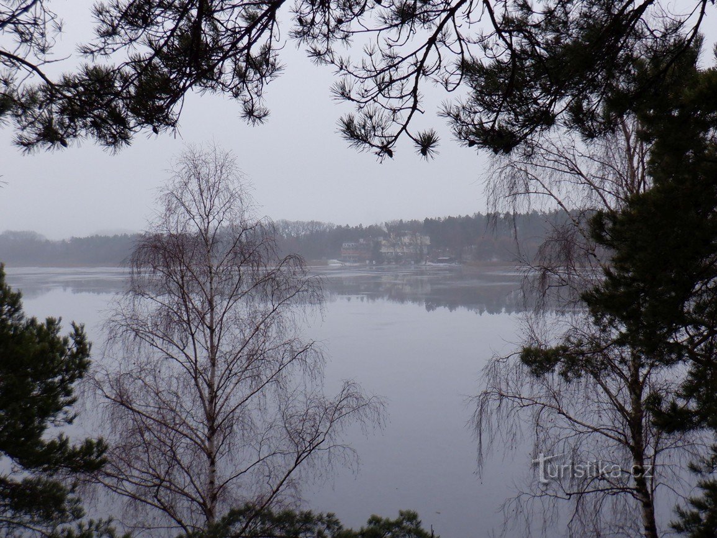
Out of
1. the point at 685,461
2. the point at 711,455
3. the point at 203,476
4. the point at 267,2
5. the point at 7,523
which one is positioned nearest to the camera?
the point at 267,2

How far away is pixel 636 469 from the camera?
4.93m

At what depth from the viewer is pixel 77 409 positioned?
862 cm

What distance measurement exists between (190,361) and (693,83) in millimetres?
5396

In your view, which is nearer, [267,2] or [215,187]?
[267,2]

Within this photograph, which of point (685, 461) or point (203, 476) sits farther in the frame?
point (685, 461)

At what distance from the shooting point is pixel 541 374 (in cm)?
475

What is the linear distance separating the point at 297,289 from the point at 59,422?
10.1ft

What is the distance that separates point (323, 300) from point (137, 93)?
592 centimetres

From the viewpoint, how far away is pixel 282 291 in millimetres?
6715

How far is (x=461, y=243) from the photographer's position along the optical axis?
83.7ft

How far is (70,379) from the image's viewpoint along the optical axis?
4.72 metres

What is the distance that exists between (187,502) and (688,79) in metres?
7.93

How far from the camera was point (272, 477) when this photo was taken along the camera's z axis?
23.3 ft

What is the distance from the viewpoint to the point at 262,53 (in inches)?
89.8

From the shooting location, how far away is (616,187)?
213 inches

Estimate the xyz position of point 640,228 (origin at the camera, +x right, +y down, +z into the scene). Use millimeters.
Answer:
(1579, -227, 2822)

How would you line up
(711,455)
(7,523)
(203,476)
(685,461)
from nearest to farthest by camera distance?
1. (711,455)
2. (7,523)
3. (203,476)
4. (685,461)

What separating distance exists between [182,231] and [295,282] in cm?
166

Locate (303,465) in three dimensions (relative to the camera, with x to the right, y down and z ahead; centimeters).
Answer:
(-97, 344, 886)

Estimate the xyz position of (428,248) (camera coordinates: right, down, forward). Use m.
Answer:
(4.63, -1.33, 33.31)

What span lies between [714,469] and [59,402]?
17.1ft
